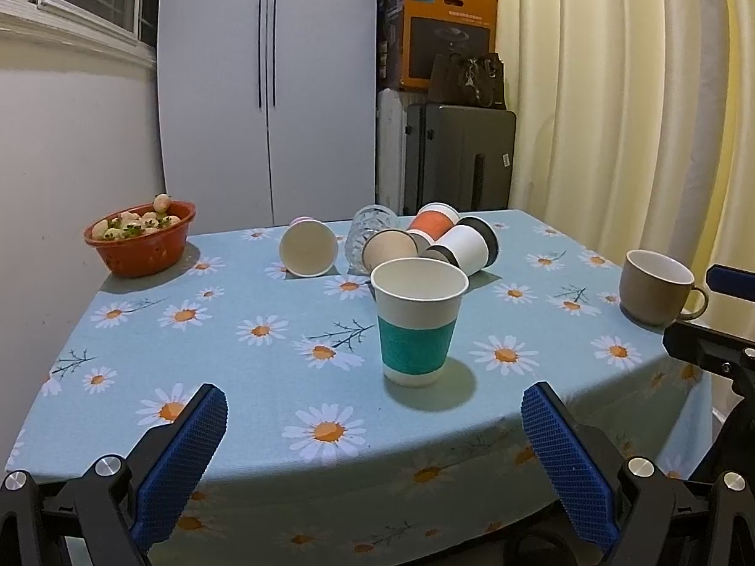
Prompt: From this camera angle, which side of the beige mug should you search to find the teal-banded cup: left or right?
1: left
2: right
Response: 1

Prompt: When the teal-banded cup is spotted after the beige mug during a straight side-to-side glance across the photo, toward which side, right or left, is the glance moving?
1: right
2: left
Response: 2

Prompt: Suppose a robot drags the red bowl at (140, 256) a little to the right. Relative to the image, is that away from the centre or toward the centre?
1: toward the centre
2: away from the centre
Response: 1

